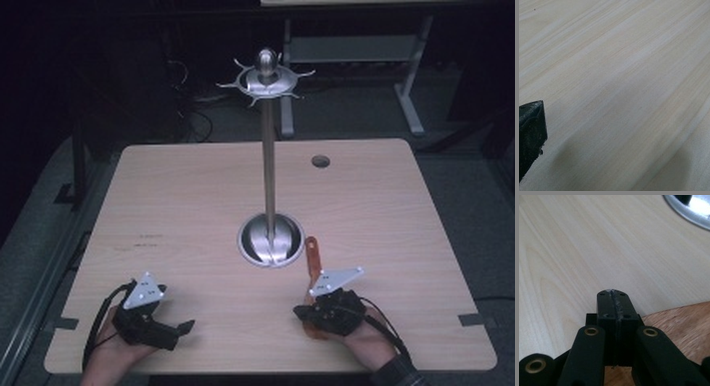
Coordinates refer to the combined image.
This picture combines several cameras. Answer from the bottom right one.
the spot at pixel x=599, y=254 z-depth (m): 0.149
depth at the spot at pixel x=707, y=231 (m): 0.156
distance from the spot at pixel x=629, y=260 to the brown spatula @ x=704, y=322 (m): 0.070
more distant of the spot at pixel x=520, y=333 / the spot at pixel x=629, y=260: spot at pixel x=629, y=260
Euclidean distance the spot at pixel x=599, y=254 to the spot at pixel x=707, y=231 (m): 0.093
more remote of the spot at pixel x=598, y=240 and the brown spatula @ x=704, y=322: spot at pixel x=598, y=240
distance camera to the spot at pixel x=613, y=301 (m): 0.090
